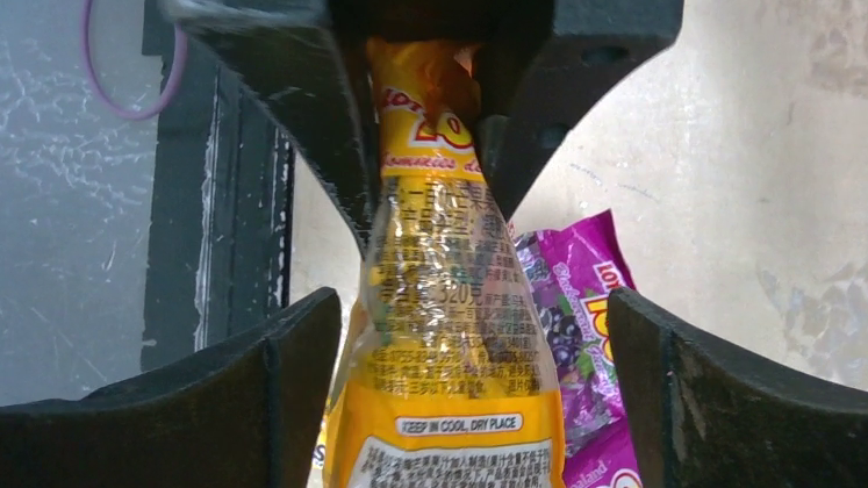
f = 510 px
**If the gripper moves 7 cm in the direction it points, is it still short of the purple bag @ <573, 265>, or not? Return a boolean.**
true

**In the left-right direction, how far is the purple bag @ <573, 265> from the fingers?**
6.4 cm right

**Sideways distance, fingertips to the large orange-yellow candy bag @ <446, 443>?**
0.6 cm left

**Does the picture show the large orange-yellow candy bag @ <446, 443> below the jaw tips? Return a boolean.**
true

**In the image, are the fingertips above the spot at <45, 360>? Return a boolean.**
true

